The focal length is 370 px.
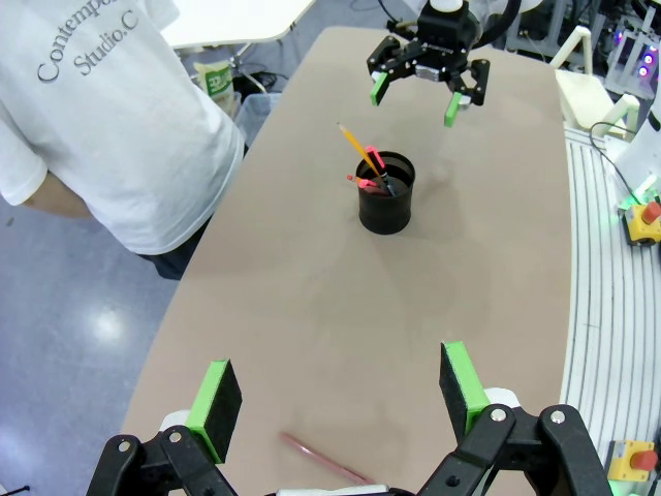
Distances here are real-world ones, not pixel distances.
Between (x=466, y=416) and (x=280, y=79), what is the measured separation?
245.8 cm

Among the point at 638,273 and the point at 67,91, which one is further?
the point at 638,273

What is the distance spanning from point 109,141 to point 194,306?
12.51 inches

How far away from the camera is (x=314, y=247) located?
0.581m

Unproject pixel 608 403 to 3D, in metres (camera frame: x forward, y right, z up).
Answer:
(0.524, 0.509, -0.271)

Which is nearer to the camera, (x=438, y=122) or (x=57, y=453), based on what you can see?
(x=438, y=122)

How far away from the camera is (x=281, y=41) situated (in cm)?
242.7

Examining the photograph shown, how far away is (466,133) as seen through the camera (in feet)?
2.141

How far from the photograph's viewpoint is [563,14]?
1.678m

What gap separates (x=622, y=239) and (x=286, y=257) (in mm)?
719

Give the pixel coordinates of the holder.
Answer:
[386, 194]

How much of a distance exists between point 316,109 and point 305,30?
224.5cm

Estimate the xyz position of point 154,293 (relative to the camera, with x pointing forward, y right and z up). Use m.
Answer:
(1.635, -0.850, -0.173)

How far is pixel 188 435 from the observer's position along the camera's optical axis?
9.4 centimetres

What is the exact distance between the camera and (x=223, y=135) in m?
0.774

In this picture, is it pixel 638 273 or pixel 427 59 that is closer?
pixel 427 59

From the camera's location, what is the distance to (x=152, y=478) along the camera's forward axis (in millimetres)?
89

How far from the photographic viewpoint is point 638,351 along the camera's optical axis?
0.554m

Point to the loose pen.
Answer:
(319,460)
